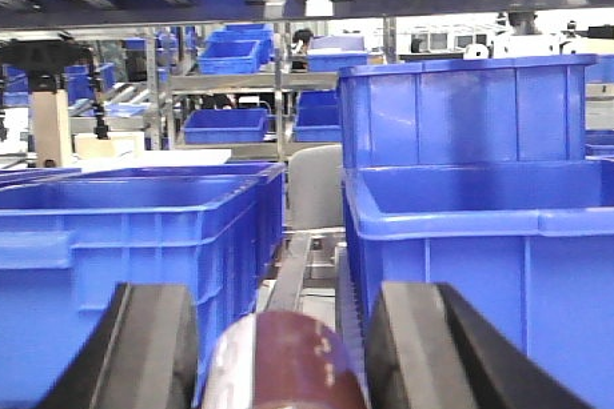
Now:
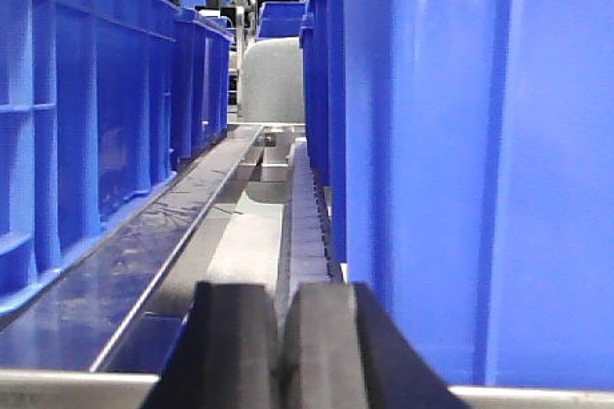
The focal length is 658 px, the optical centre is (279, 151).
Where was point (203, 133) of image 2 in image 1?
[270, 251]
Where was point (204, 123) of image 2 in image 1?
[271, 242]
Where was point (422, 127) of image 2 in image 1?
hidden
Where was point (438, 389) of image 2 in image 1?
on the gripper
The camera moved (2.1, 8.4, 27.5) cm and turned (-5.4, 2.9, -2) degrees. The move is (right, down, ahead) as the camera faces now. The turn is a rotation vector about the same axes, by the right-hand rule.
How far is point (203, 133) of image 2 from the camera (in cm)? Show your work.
Same point in image 1: (270, 251)
Lens distortion: small
With the camera's turn undone = (270, 251) rotated by (5.4, -2.9, 2) degrees = (234, 187)
Shift in y = 187 - 133 = 54 px
Pixels from centre = 187 - 151 = 36 px
Depth = (focal length · move down - pixels from centre · move ahead) / shift = (658 · 8.4 - 36 · 27.5) / 54 = (5527.2 - 990) / 54 = 4537.2 / 54 = 84.0 cm
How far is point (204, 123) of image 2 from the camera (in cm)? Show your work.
Same point in image 1: (271, 242)
Lens distortion: small
With the camera's turn undone = (271, 242) rotated by (5.4, -2.9, 2) degrees = (236, 179)
Shift in y = 179 - 123 = 56 px
Pixels from centre = 179 - 151 = 28 px
Depth = (focal length · move down - pixels from centre · move ahead) / shift = (658 · 8.4 - 28 · 27.5) / 56 = (5527.2 - 770) / 56 = 4757.2 / 56 = 85.0 cm
